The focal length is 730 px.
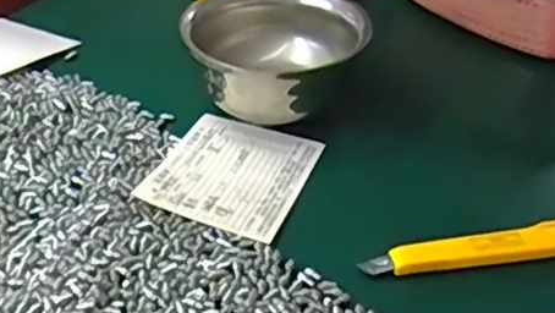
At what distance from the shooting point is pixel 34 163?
0.464m

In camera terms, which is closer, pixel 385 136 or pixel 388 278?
pixel 388 278

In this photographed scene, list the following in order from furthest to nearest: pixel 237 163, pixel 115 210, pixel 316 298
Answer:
1. pixel 237 163
2. pixel 115 210
3. pixel 316 298

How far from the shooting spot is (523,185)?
18.26 inches

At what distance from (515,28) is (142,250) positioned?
13.79 inches

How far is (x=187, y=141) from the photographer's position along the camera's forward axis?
0.487 m

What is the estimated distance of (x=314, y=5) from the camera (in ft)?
1.738

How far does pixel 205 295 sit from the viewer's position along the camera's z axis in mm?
383

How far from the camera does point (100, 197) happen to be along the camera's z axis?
1.430 feet

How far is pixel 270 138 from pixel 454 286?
16.4cm

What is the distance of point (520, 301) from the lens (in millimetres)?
422

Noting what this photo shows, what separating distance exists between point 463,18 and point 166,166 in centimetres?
29.8

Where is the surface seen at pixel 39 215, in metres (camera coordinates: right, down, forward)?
(-0.141, 0.035, 0.430)

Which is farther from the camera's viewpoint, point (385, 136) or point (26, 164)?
point (385, 136)

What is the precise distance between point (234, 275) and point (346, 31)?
0.214m

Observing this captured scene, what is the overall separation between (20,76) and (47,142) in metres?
0.092

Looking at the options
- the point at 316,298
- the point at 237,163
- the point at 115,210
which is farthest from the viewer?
the point at 237,163

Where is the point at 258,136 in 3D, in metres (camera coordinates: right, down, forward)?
(-0.013, -0.014, 0.504)

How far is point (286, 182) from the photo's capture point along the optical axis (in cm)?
46.3

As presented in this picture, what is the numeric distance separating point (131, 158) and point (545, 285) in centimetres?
26.4

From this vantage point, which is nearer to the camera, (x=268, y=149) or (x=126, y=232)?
(x=126, y=232)

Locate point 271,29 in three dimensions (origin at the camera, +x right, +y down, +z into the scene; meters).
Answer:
(-0.004, -0.091, 0.529)

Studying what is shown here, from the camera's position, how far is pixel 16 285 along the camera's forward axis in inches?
15.00
